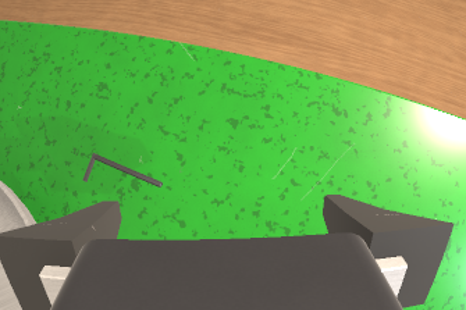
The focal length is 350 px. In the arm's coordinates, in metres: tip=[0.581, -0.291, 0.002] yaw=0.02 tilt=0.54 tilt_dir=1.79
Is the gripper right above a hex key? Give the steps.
Hex key: pixel (121, 168)
Spot straight below the gripper: (235, 207)
Error right in the picture: about -0.077 m
Error up in the picture: about 0.028 m
Picture right, in the arm's axes = (cos(yaw), sin(yaw)) = (cos(0.02), sin(0.02)) = (1.000, 0.020)
Picture up, in the arm's axes = (-sin(yaw), cos(yaw)) = (-0.020, 1.000)
Move = error right * picture right + error up * picture up = -0.077 * (1.000, 0.020) + 0.028 * (-0.020, 1.000) = (-0.078, 0.026) m
Goal = tip + move = (0.581, -0.291) + (-0.078, 0.026) = (0.503, -0.265) m
Length of the move = sqrt((-0.078)^2 + 0.026^2) = 0.082 m
Lined up (within 0.02 m)? 0.082 >= 0.02, so no
